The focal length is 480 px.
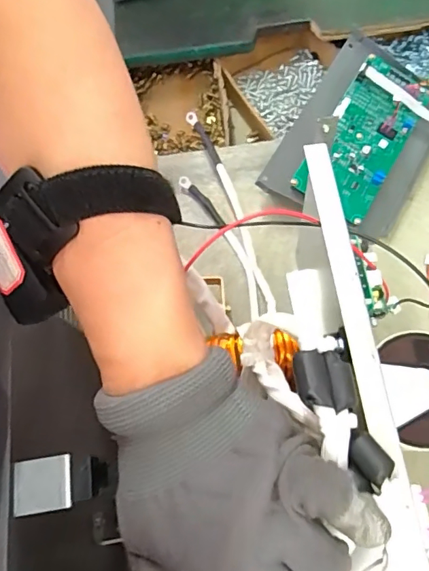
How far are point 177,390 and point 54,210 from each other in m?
0.095

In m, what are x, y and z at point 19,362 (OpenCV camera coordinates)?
(-0.110, 0.045, 0.298)

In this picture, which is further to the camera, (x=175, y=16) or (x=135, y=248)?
(x=175, y=16)

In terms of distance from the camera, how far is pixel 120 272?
225mm

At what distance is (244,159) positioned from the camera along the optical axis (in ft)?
1.878

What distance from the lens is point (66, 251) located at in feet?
0.735

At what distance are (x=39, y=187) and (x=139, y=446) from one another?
0.123 m

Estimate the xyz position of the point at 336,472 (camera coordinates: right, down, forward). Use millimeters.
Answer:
(54, 82, 206)

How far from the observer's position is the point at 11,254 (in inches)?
10.29

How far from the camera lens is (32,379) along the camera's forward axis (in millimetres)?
308

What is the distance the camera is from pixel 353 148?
52.3 centimetres

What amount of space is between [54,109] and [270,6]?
0.527m

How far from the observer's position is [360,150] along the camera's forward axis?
52.0 cm

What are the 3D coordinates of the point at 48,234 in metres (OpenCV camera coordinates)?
(-0.071, -0.022, 0.224)

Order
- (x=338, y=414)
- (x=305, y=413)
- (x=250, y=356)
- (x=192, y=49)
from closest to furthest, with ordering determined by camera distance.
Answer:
(x=338, y=414) < (x=305, y=413) < (x=250, y=356) < (x=192, y=49)

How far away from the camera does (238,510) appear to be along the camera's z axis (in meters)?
0.209

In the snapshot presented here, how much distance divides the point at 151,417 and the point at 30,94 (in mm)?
147

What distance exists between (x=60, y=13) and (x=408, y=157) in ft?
1.486

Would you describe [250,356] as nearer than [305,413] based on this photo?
No

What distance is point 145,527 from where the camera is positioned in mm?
231

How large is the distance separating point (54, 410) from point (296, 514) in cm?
17.9

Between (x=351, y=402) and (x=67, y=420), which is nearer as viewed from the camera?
(x=351, y=402)

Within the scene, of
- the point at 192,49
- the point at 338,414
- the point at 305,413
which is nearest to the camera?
the point at 338,414
